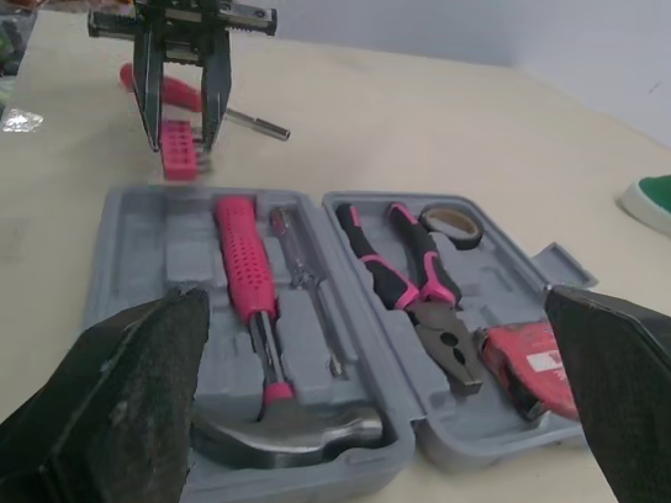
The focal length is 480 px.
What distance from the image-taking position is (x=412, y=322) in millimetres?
239

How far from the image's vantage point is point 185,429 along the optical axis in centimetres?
8.2

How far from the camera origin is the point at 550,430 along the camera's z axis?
0.632 feet

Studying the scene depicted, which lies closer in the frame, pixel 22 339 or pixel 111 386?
pixel 111 386

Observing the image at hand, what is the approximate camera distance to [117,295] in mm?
223

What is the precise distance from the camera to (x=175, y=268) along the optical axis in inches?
9.23

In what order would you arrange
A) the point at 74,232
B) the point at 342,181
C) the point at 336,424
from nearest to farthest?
the point at 336,424 < the point at 74,232 < the point at 342,181

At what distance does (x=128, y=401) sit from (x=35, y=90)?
1.453ft

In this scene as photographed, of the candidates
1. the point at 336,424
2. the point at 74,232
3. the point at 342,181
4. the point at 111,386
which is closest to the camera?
the point at 111,386

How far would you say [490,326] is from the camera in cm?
24.6

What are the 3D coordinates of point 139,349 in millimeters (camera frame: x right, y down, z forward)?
(-27, 14, 68)

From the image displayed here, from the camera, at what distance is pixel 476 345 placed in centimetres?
23.7

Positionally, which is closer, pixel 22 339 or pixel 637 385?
pixel 637 385

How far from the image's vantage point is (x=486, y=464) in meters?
0.185

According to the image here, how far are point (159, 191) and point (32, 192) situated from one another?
0.248 feet

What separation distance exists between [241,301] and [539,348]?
144 mm

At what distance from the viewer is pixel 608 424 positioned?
0.246 ft

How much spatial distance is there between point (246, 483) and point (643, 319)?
0.125 metres

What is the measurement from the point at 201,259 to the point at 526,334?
0.542ft

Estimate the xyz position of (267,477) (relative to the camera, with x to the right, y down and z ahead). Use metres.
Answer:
(-0.022, 0.072, 0.154)

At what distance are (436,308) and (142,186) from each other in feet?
0.585

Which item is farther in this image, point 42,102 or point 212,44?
point 42,102

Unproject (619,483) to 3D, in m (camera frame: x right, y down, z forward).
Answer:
(0.043, 0.035, 0.072)
